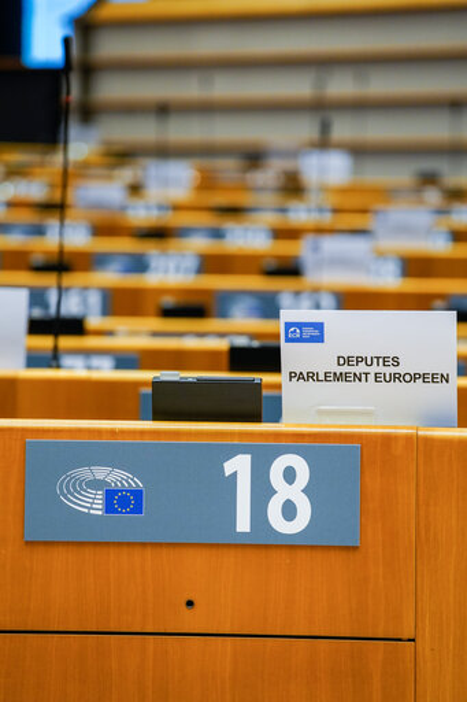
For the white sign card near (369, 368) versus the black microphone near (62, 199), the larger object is the black microphone.
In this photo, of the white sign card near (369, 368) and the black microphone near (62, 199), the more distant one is the black microphone.
